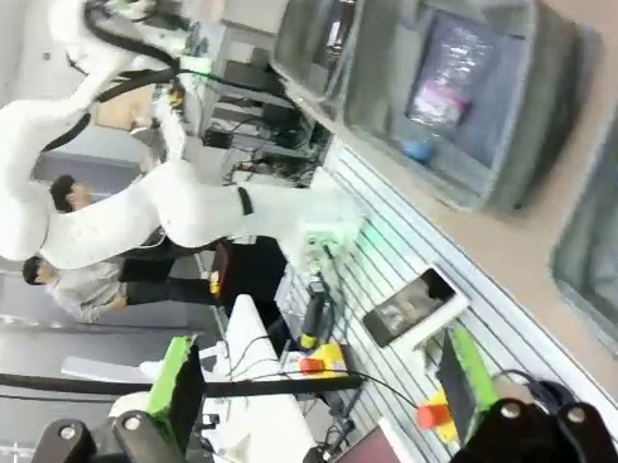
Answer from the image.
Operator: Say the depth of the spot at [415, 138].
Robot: Depth: 59.0 cm.
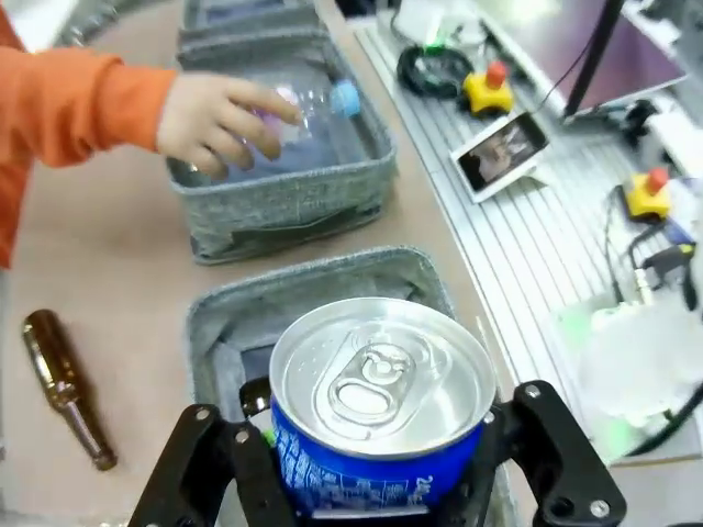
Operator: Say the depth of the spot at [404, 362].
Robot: Depth: 9.6 cm.
